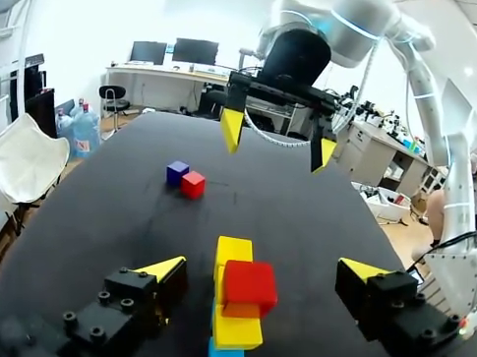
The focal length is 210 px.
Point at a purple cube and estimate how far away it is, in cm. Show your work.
Pixel: (178, 172)
Opposite edges: (178, 161), (178, 188)
Size in the image = 188 - 161 = 27 px
Physical size ≈ 4.8 cm
Depth = focal length * physical size / size in the image = 210 * 4.8 / 27 = 37.3 cm
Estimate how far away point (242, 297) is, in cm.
10.9
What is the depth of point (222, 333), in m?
0.107
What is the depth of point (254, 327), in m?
0.117
